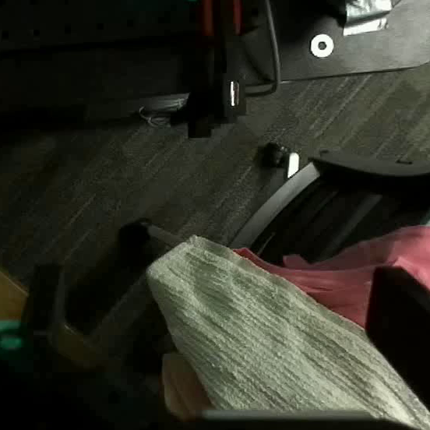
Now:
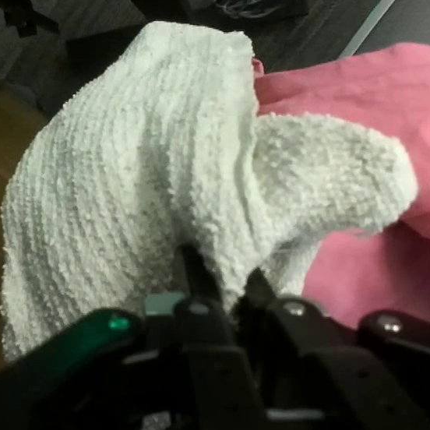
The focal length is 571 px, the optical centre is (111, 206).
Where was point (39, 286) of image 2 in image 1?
moved
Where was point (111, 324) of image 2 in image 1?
on the gripper
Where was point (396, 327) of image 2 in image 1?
on the gripper
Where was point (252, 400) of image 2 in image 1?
on the gripper
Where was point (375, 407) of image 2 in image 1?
on the gripper
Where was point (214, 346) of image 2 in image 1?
on the gripper
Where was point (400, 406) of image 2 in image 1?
on the gripper
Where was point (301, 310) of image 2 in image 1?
on the gripper
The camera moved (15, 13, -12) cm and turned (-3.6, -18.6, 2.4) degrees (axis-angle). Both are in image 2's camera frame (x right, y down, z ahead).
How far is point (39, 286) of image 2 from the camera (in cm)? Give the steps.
Same point in image 1: it moved, so can't triangulate
Estimated depth ≈ 17.2 cm
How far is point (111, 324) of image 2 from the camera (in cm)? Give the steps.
Same point in image 1: it moves with the camera, so can't triangulate
Estimated depth ≈ 11.8 cm
